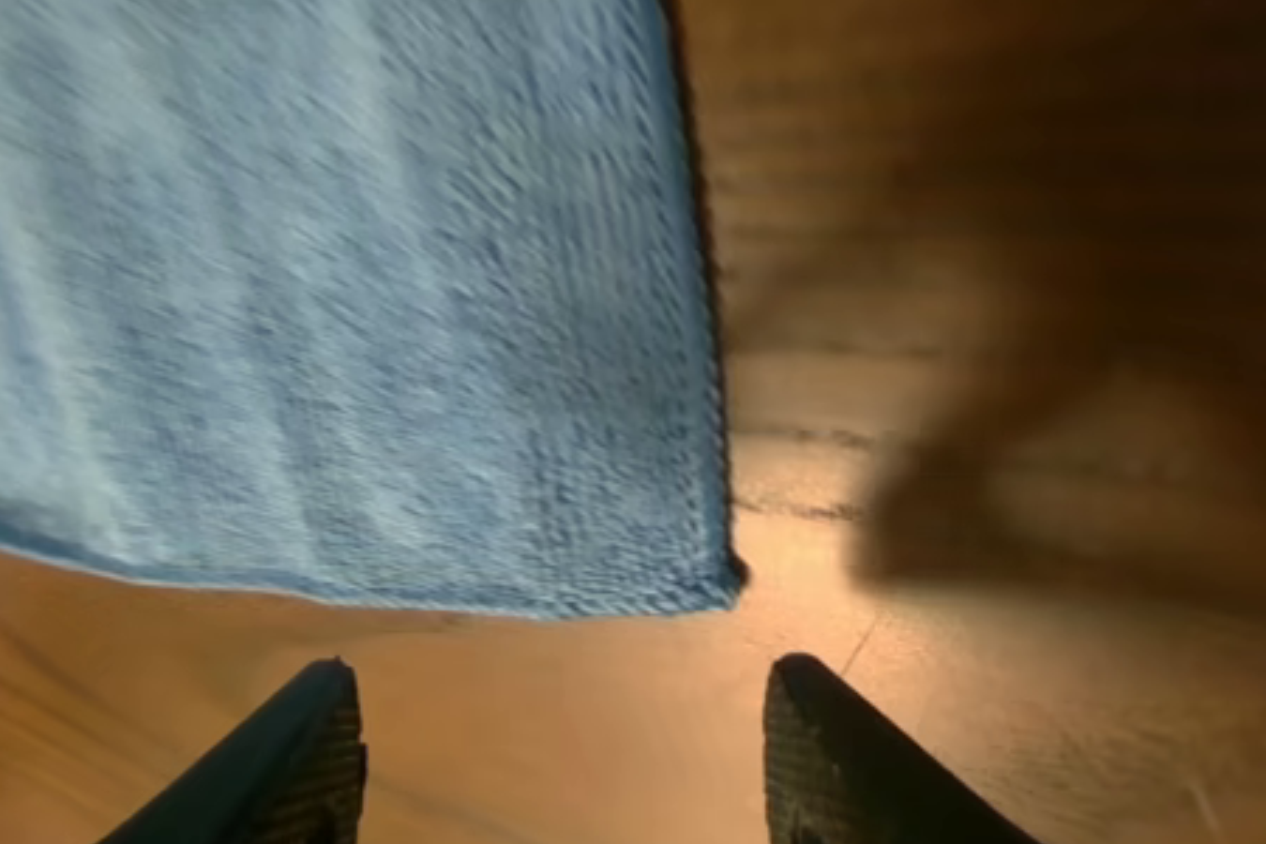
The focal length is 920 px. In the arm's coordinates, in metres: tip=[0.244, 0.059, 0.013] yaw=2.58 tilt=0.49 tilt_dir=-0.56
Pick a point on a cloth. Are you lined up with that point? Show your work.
Cloth: at (181, 260)
Going straight down, the gripper lands at: (651, 588)
Gap right in the image ≈ -0.078 m
Gap up in the image ≈ 0.032 m
Image right, in the arm's axes = (cos(yaw), sin(yaw)) = (cos(2.58), sin(2.58)) = (-0.846, 0.533)
Image up, in the arm's axes = (-sin(yaw), cos(yaw)) = (-0.533, -0.846)
Move = gap right · image right + gap up · image up = -0.078 · (-0.846, 0.533) + 0.032 · (-0.533, -0.846) = (0.049, -0.069) m
New position = tip + move = (0.244, 0.059) + (0.049, -0.069) = (0.293, -0.010) m
Length of the move = √(0.049² + (-0.069)²) = 0.085 m
Lined up (within 0.02 m)? 0.085 ≥ 0.02, so no
